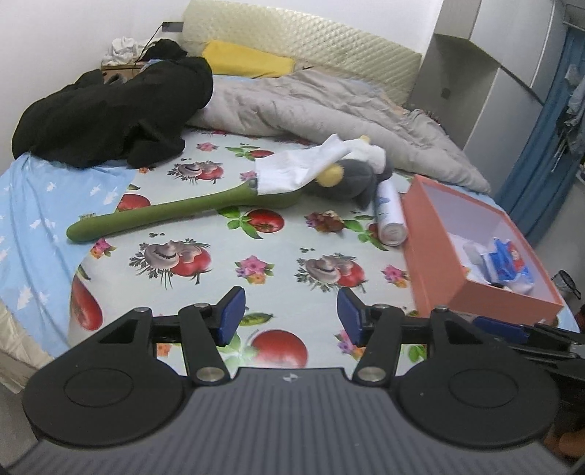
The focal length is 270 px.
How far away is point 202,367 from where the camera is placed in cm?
6.1

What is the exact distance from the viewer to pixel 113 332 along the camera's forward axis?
0.235 feet

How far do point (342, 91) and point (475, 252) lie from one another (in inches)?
35.18

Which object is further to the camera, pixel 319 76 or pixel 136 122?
pixel 319 76

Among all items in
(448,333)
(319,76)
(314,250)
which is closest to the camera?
(448,333)

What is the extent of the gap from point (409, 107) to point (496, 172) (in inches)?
38.95

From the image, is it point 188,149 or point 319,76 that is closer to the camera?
point 188,149

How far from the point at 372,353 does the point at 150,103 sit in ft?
2.110

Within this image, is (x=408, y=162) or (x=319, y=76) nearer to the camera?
(x=408, y=162)

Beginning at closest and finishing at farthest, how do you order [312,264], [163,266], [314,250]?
[163,266] → [312,264] → [314,250]

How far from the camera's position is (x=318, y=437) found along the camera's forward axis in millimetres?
40

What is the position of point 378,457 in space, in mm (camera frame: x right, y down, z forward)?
(15, 39, 33)

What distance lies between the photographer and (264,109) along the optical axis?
737mm

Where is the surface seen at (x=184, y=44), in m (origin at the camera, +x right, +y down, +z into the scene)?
(-0.775, -1.358, 1.540)

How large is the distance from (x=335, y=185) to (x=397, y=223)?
0.141 meters

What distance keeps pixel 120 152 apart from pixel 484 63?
7.738 ft

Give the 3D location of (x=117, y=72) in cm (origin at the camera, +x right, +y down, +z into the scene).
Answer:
(-113.1, -102.5, 128.7)

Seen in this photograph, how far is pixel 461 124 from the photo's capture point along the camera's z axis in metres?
1.771

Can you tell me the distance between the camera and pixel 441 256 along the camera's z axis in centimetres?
38.1

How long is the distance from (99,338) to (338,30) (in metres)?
2.143

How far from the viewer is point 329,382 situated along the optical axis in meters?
0.056

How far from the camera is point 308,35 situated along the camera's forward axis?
159.2cm

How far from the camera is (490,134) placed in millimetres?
1658
